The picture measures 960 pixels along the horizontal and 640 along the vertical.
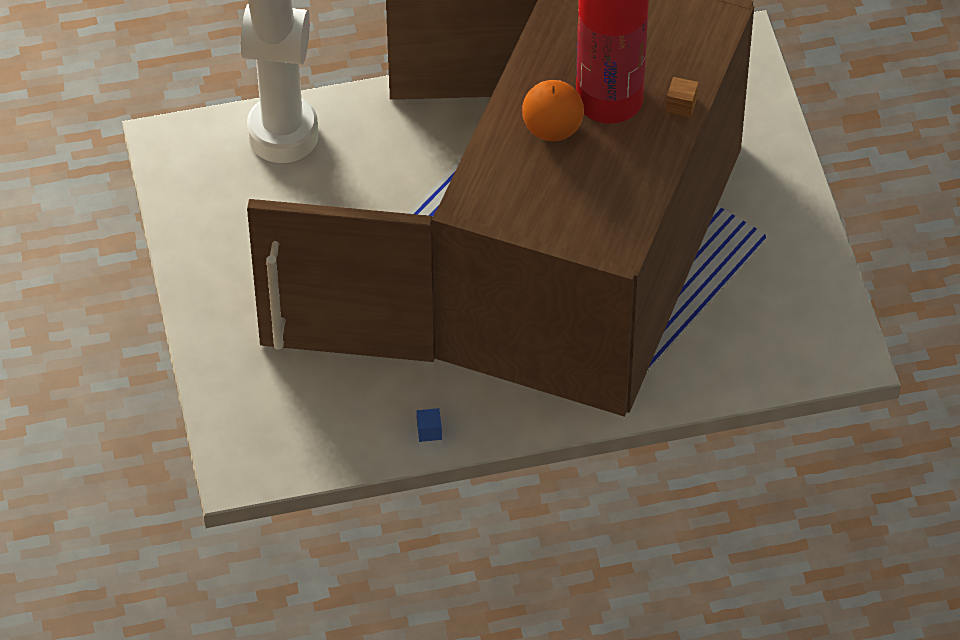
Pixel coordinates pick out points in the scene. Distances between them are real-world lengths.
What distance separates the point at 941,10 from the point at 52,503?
1601 mm

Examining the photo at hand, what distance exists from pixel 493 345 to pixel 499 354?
1.6 centimetres

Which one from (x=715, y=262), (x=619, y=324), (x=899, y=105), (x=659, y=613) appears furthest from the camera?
(x=899, y=105)

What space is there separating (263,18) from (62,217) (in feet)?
4.211

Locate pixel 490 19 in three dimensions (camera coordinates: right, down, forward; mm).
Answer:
(12, -356, 4098)

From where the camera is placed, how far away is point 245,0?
5403 mm

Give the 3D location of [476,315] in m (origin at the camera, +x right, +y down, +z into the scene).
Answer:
(-0.004, -0.005, 3.891)

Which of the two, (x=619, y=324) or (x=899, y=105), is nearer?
(x=619, y=324)

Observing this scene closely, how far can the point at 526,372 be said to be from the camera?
3945 mm

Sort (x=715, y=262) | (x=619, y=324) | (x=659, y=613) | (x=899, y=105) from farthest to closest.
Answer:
(x=899, y=105), (x=659, y=613), (x=715, y=262), (x=619, y=324)

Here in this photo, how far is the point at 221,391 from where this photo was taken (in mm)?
3966

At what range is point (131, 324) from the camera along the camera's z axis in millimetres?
5040

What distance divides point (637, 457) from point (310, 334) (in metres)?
1.037

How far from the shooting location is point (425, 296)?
388.2 cm

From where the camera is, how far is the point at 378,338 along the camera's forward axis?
12.991 ft

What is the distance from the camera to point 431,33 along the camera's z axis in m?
4.115

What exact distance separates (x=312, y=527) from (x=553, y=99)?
1209 millimetres

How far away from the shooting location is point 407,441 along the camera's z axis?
154.52 inches

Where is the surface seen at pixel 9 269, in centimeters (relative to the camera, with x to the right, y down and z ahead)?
(-69.3, -7.4, 509.9)

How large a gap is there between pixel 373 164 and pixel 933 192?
4.264 ft

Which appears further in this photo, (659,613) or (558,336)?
(659,613)

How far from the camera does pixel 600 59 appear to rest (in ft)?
12.368

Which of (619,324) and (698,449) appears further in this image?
(698,449)
